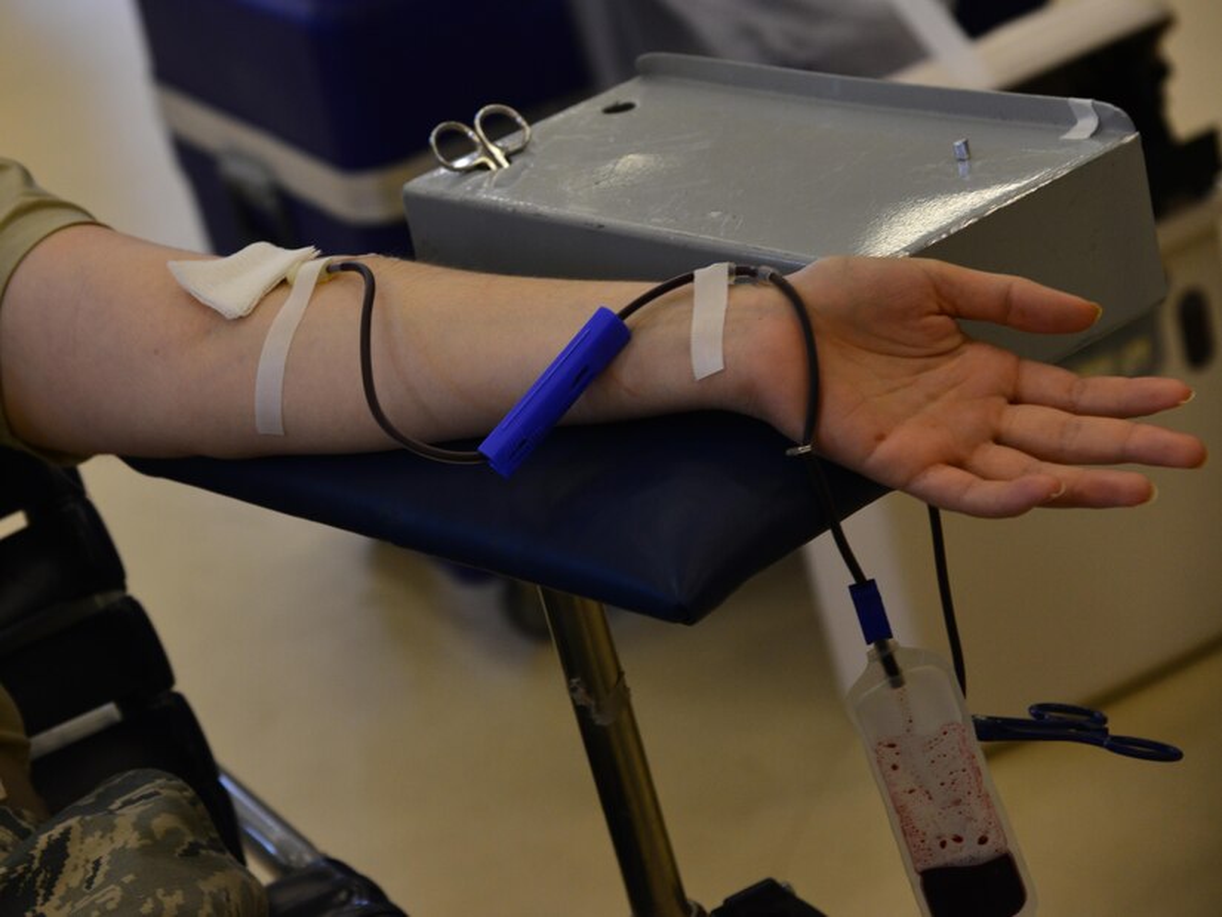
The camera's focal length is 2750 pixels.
Based on this photo, what's the distance between the medical tape on forearm located at 282,350 and the padded armrest cushion located at 572,508 in m? Answer in JSON.
Answer: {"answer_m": 0.21}
Give the depth of the medical tape on forearm located at 282,350 relative to the camera. [m] Answer in JSON.
Answer: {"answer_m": 1.34}
How much distance separates the camera from the blue handled scissors located at 1071,731 in m? Answer in JSON.
Answer: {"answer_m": 1.23}
How far from the camera would you say the padded armrest cushion located at 572,508 is in m? Answer in JSON.
Answer: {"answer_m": 1.20}
distance from camera to the spot at pixel 1010,184 in m? Answer in JSON.
Answer: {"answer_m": 1.25}
what is distance of the gray metal tray located at 806,185 to the camera
[m] Answer in JSON.
Answer: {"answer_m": 1.31}
Guess how far the spot at pixel 331,305 is from the lens. [m] Answer in JSON.
Answer: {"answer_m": 1.35}
what is distance of the spot at pixel 1039,243 to the camera
[m] Answer in JSON.
Answer: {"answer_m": 1.25}
